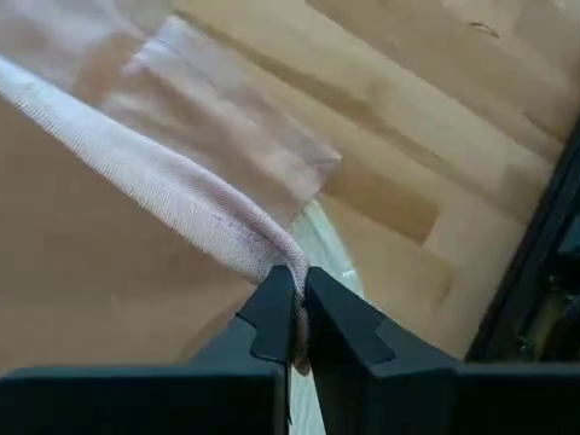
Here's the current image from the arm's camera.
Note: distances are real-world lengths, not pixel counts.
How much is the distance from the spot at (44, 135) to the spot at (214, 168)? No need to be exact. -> 84 millimetres
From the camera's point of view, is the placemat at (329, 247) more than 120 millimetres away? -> yes
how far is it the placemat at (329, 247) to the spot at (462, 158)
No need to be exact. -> 100 millimetres
